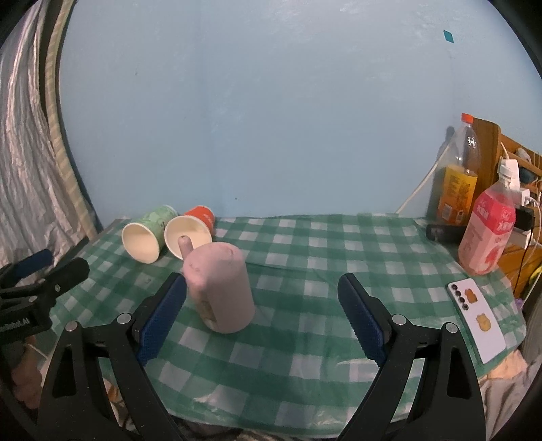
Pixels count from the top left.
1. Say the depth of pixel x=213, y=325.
225 millimeters
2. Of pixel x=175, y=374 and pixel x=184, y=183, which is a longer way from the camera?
Pixel x=184, y=183
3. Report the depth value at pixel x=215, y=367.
188 millimeters
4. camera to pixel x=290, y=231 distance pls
421 millimeters
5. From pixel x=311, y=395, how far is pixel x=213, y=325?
140 millimeters
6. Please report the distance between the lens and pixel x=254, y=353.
204 millimeters
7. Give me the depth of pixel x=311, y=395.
152 millimeters
